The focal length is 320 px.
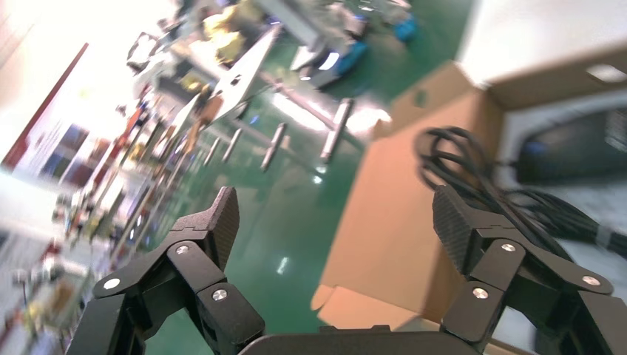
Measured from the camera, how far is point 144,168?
170.30 inches

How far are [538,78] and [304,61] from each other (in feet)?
8.118

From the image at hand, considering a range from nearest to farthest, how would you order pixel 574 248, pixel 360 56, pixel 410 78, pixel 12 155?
pixel 574 248 → pixel 410 78 → pixel 360 56 → pixel 12 155

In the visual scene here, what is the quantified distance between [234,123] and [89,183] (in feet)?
6.674

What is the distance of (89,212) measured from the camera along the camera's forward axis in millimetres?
4159

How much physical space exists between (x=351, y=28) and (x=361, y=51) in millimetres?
225

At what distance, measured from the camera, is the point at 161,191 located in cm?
439.4

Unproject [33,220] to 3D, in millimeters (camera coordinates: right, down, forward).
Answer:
(-3505, 493, 3984)

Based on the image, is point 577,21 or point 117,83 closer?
point 577,21

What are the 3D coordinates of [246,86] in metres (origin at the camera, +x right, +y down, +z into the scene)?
(-0.388, -0.549, 1.851)

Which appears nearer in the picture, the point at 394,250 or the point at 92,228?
the point at 394,250

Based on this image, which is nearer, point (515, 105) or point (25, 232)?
point (515, 105)

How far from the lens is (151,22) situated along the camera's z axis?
419.5cm

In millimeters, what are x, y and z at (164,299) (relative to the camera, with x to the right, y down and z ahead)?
(-48, 38, 102)

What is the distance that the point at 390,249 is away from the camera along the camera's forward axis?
35.9cm

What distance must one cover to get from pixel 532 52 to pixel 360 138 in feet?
5.097

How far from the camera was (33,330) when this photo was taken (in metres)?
3.971

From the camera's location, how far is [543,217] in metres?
0.259

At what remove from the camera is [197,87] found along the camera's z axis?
4.363 meters

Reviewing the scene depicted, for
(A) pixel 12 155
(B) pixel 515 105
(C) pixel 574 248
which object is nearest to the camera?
(C) pixel 574 248

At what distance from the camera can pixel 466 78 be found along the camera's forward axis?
329mm

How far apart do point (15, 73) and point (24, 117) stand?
0.521 meters

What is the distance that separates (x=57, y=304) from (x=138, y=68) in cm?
319.2
